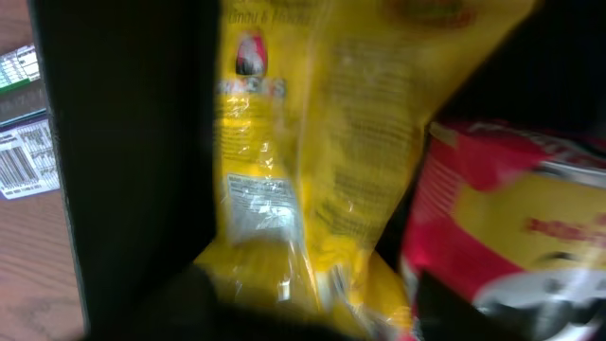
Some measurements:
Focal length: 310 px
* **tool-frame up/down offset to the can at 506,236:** 1.9 cm up
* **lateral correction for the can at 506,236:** right
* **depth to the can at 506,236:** 8.5 cm
